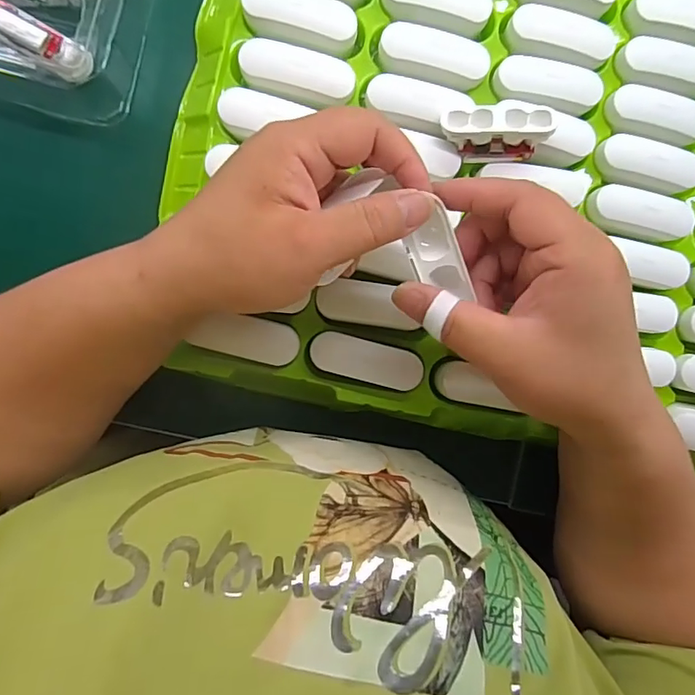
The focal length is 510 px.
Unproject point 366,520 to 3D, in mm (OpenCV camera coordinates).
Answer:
(10, 80, 249)

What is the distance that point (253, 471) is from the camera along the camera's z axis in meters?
0.25

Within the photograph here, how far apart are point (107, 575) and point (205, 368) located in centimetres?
12.7

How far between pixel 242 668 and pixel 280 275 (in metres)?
0.14

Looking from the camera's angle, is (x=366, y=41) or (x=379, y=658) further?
(x=366, y=41)

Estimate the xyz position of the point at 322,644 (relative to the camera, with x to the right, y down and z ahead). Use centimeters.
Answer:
(-0.9, 11.7, 21.6)

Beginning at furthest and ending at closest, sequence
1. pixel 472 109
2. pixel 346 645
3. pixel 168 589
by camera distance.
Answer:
pixel 472 109 > pixel 346 645 > pixel 168 589

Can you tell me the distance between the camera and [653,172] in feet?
0.96

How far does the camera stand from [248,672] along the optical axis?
0.20m

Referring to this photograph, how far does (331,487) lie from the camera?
26.2 cm

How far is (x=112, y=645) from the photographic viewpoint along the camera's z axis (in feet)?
0.58

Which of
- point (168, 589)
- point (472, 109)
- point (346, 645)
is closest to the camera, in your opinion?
point (168, 589)

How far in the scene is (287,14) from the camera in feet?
0.92

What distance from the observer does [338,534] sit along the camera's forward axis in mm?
242

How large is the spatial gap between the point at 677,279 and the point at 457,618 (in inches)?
9.31

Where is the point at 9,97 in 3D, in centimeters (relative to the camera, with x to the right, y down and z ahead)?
(-19.6, -14.7, 30.5)

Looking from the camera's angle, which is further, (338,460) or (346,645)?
(338,460)

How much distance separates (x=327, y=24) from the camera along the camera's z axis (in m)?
0.28

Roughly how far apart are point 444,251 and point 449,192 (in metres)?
0.03

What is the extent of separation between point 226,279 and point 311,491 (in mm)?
114

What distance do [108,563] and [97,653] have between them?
0.03 meters

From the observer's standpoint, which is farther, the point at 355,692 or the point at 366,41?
the point at 366,41

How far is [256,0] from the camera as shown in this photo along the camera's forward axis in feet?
0.91
